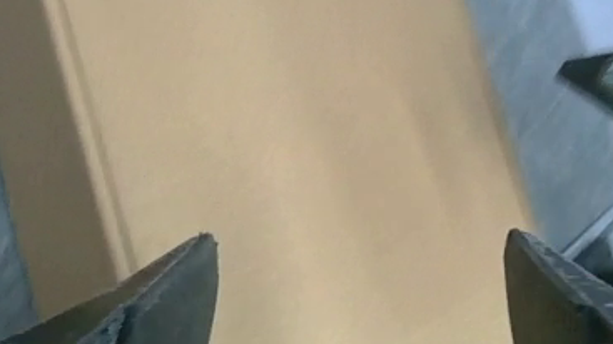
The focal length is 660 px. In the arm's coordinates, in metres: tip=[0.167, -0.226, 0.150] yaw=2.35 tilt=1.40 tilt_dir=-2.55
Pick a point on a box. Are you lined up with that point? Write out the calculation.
Box: at (281, 96)
Where the gripper would land if it went straight down: (171, 306)
Gap right in the image ≈ 0.033 m
Gap up in the image ≈ 0.086 m
Image right, in the arm's axes = (cos(yaw), sin(yaw)) = (cos(2.35), sin(2.35)) = (-0.703, 0.711)
Image up, in the arm's axes = (-sin(yaw), cos(yaw)) = (-0.711, -0.703)
Move = gap right × image right + gap up × image up = 0.033 × (-0.703, 0.711) + 0.086 × (-0.711, -0.703) = (-0.084, -0.037) m
Target = tip + move = (0.167, -0.226) + (-0.084, -0.037) = (0.083, -0.263) m
Length of the move = √((-0.084)² + (-0.037)²) = 0.092 m
Lined up (within 0.02 m)? 0.092 ≥ 0.02, so no
